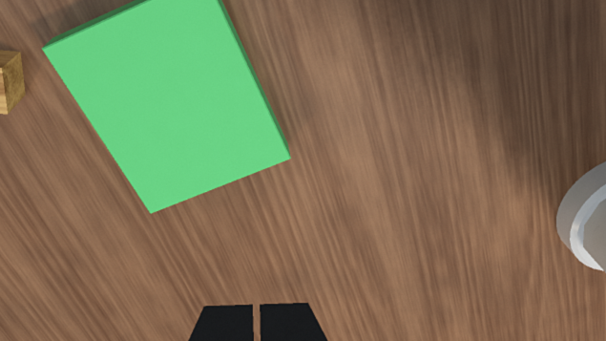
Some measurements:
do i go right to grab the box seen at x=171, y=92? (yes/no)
No.
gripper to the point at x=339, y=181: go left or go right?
Right for the point at x=339, y=181.
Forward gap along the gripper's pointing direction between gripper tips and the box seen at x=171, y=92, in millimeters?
The box seen at x=171, y=92 is 208 mm ahead.
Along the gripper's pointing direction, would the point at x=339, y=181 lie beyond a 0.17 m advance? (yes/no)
Yes.
